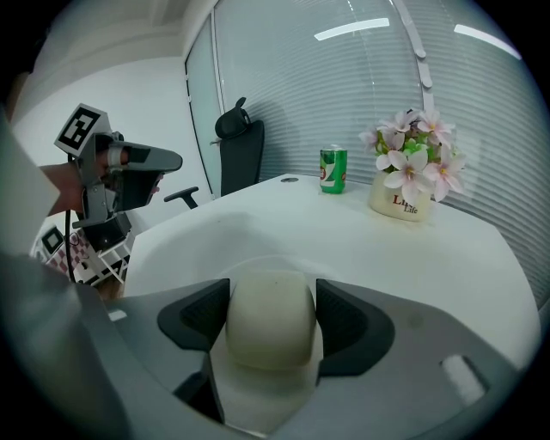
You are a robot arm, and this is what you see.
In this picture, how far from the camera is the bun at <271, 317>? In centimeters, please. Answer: 6.2 cm
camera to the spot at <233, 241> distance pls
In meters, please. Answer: 0.201 m
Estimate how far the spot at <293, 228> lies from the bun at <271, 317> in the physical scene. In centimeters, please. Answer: 16.0 cm
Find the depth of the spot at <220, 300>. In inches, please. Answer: 2.8 in
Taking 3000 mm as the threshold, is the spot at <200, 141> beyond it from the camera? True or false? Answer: false
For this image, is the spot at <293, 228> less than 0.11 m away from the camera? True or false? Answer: false
